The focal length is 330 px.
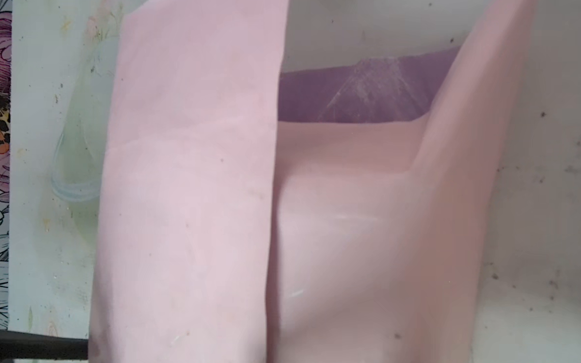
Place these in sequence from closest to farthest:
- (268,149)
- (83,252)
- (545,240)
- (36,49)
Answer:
1. (268,149)
2. (545,240)
3. (83,252)
4. (36,49)

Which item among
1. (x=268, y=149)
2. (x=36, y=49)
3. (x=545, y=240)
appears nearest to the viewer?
(x=268, y=149)

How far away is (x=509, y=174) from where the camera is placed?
0.407 ft

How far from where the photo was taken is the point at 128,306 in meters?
0.14

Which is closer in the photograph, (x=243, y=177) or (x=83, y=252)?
(x=243, y=177)

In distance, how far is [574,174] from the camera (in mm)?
110

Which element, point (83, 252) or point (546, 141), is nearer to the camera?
point (546, 141)

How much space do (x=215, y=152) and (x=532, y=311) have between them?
0.420ft

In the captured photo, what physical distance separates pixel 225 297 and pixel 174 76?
6.9 cm

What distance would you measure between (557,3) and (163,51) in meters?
0.14

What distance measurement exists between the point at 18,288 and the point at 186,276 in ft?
1.79

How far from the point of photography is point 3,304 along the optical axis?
0.59 metres

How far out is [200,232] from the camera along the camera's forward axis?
0.358 feet

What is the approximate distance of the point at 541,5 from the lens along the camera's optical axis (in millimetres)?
126

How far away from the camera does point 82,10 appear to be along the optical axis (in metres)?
0.42

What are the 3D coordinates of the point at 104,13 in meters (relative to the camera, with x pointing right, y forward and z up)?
(-0.178, 0.379, 0.150)

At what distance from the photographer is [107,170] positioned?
0.15m

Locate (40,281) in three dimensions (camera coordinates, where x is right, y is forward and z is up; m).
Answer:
(-0.318, 0.458, -0.124)

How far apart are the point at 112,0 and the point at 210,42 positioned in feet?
1.05

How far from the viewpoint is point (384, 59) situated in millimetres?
167

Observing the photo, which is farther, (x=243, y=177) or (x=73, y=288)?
(x=73, y=288)

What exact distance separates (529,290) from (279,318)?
0.10 meters

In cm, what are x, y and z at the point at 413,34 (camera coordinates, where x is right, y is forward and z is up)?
(5.8, 15.9, 6.3)
